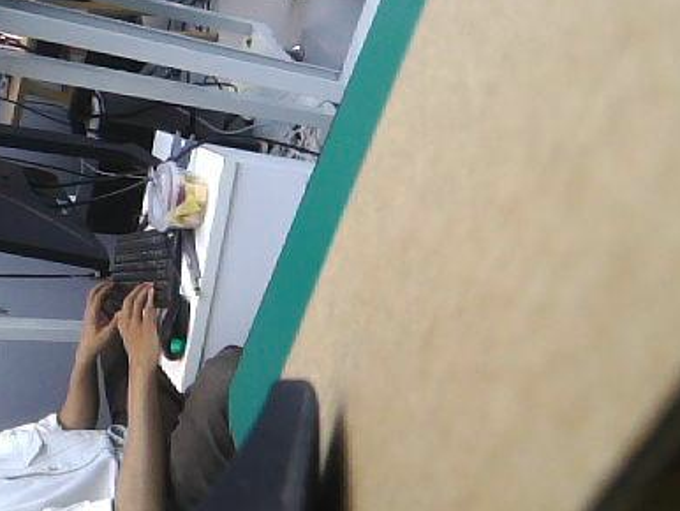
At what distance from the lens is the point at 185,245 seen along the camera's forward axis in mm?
1876

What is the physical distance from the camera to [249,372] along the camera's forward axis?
747 millimetres

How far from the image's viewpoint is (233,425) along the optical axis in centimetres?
77.4

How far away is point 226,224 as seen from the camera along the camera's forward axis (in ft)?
5.721

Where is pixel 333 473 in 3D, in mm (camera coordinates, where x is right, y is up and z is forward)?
(-1, -24, 99)

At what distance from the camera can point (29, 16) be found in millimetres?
2083

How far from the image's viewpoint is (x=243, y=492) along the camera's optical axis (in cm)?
8.8

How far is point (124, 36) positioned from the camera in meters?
2.141

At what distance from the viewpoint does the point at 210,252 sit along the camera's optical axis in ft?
5.732

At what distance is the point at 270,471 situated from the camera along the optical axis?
9.2 cm
